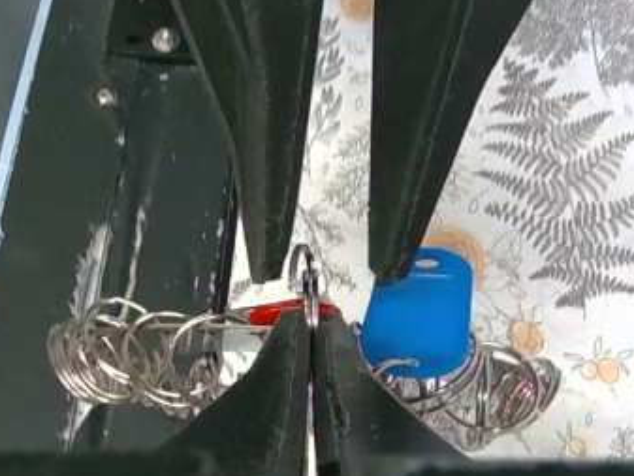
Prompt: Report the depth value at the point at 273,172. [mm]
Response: 130 mm

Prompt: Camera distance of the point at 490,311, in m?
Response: 0.383 m

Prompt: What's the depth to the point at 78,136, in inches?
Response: 16.3 in

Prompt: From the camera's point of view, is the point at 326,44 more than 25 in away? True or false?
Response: False

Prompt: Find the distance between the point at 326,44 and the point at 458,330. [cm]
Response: 33.0 cm

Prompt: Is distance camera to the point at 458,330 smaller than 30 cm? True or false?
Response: True

